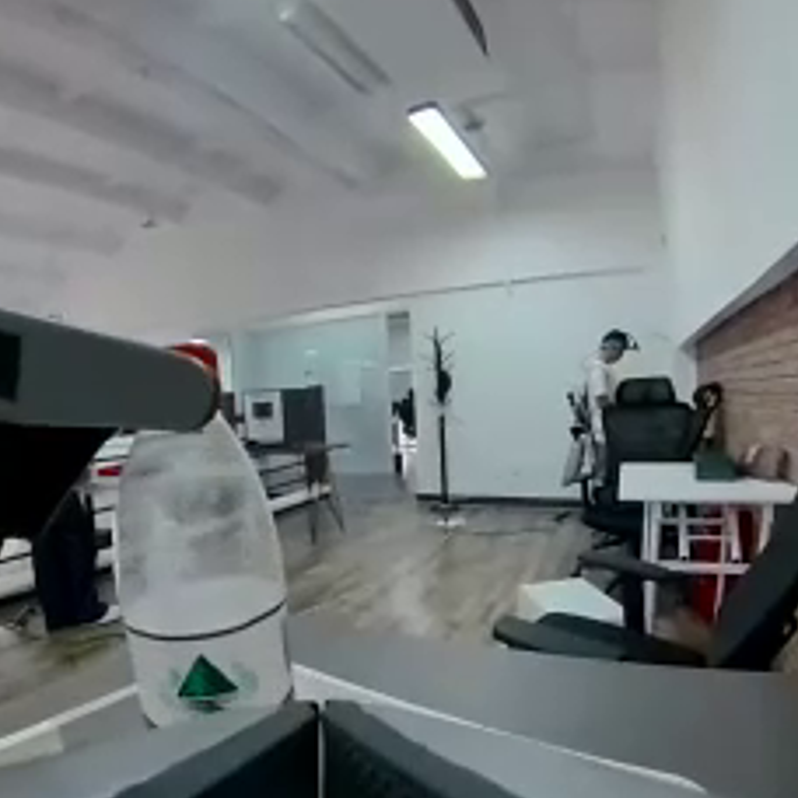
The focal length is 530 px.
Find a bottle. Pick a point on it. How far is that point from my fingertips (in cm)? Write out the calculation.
Where the fingertips would meet: at (290, 692), depth: about 10.7 cm
Bottle: at (201, 572), depth: about 18.1 cm
Ahead = object depth - fingertip depth = 18.1 - 10.7 = 7.4 cm
Right of the fingertips: about -3.6 cm
Down from the fingertips: about -0.8 cm
Total distance = sqrt(ahead^2 + right^2 + down^2) = sqrt(7.4^2 + (-3.6)^2 + (-0.8)^2) = 8.3 cm
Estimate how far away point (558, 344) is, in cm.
447.3
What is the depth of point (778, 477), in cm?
155.4
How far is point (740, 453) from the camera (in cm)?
225.1
